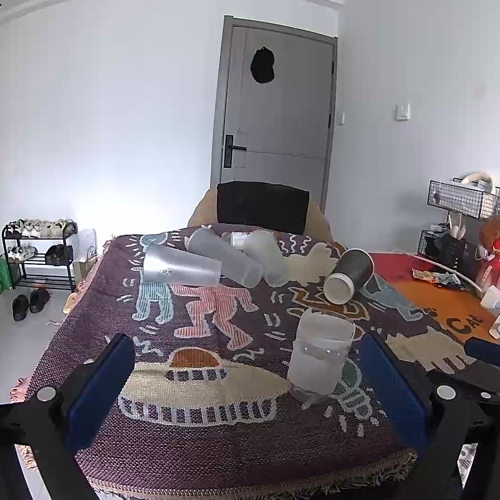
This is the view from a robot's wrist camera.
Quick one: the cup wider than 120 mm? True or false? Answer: False
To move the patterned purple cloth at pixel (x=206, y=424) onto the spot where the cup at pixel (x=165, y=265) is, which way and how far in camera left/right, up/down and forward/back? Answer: Left 114 mm; up 170 mm; forward 271 mm
